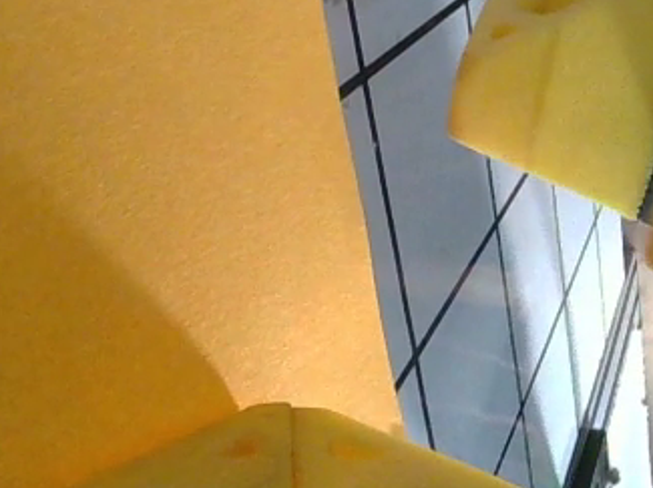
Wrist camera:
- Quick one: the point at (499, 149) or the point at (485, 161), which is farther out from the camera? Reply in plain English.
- The more distant is the point at (485, 161).
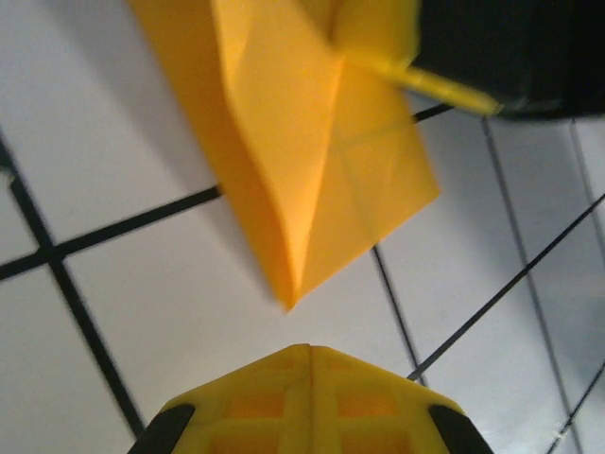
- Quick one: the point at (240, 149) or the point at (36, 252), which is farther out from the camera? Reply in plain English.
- The more distant is the point at (240, 149).
